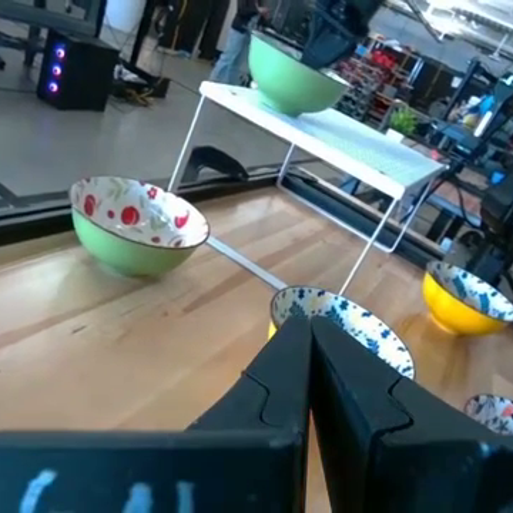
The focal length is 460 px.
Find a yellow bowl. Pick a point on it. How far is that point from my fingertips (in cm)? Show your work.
Where the fingertips would meet: at (315, 341), depth: about 11.0 cm
Yellow bowl: at (473, 311), depth: about 51.9 cm
Ahead = object depth - fingertip depth = 51.9 - 11.0 = 40.9 cm
Right of the fingertips: about 21.7 cm
Down from the fingertips: about 3.8 cm
Total distance = sqrt(ahead^2 + right^2 + down^2) = sqrt(40.9^2 + 21.7^2 + 3.8^2) = 46.5 cm
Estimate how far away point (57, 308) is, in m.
0.330
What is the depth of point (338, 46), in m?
0.504
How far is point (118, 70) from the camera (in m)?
3.992
